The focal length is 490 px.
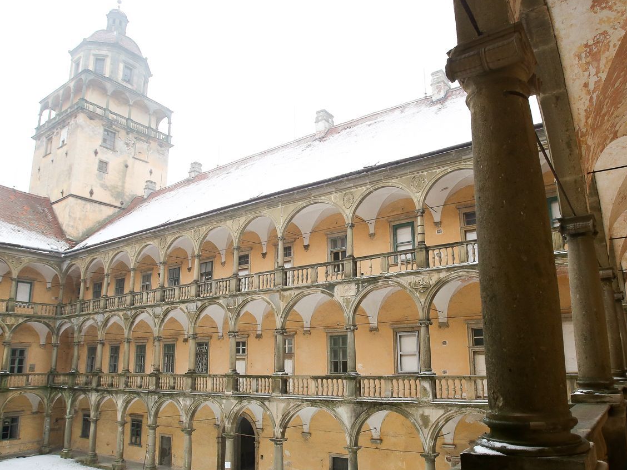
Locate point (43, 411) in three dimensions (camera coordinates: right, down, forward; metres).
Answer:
(-13.52, 8.98, 25.31)

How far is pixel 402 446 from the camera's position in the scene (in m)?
15.2

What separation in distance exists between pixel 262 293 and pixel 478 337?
753cm

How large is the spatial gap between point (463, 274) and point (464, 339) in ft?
8.53

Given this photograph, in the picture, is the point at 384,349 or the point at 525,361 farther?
the point at 384,349

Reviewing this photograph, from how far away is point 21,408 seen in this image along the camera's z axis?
81.1 feet

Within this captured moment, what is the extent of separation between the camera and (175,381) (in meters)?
19.8

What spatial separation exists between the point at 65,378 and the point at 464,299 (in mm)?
20277

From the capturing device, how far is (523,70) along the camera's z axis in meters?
3.03

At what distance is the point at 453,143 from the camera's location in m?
14.2

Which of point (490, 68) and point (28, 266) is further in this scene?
point (28, 266)

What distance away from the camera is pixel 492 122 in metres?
2.97

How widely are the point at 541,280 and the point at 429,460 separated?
471 inches

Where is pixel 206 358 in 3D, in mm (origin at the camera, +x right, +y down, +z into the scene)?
(-4483, 5255, 20913)

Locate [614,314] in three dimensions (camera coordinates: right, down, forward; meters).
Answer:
(6.13, 1.62, 9.48)

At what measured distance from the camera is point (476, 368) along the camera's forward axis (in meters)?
14.4

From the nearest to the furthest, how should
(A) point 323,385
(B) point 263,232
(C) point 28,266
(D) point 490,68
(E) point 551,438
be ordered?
1. (E) point 551,438
2. (D) point 490,68
3. (A) point 323,385
4. (B) point 263,232
5. (C) point 28,266

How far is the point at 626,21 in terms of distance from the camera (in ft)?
18.6

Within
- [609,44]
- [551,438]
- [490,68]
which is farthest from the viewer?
[609,44]

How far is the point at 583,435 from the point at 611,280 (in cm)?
707

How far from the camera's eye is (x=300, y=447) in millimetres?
17545

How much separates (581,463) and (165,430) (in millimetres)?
22168
